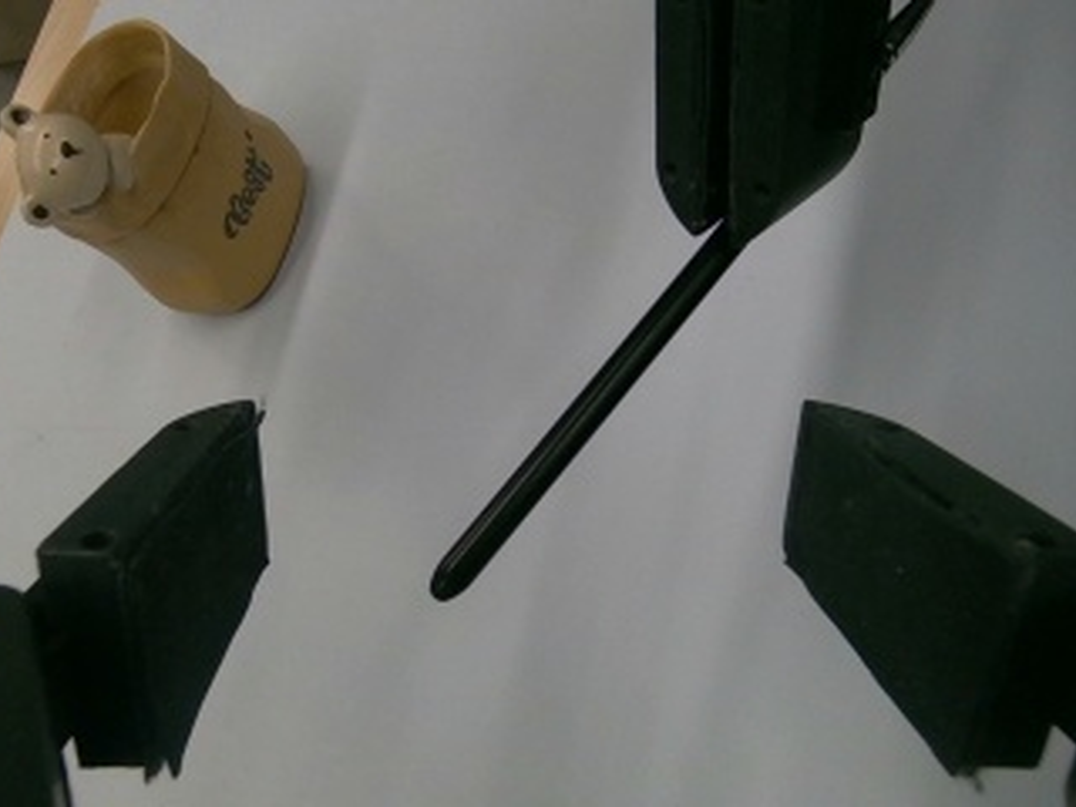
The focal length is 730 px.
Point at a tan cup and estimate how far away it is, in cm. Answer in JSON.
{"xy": [196, 226], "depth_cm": 25.6}
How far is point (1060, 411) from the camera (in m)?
0.168
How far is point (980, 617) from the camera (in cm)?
6.7
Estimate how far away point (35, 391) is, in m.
0.347
